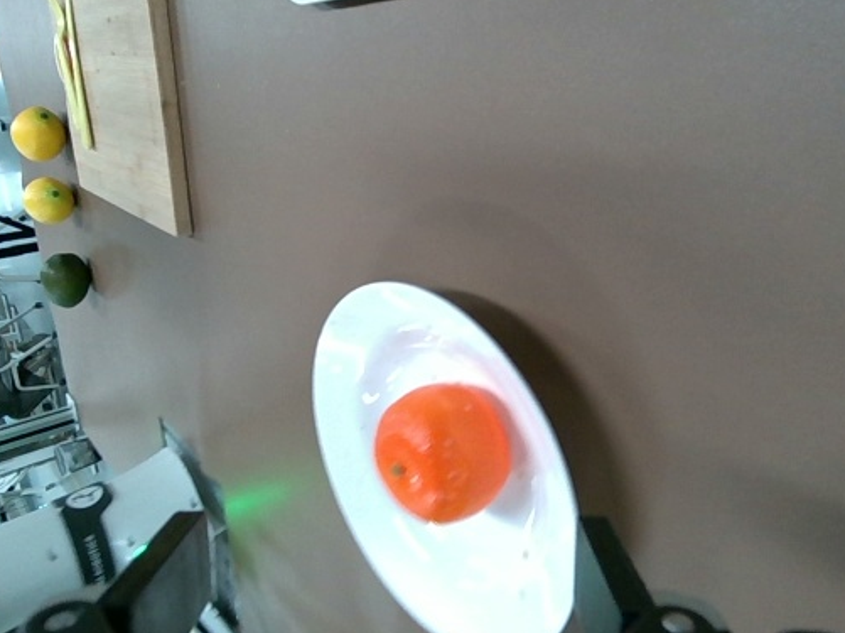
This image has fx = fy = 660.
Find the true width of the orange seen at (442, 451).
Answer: 2.6 inches
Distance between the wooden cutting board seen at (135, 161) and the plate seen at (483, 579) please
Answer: 21.0 inches
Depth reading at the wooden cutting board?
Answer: 26.0 inches
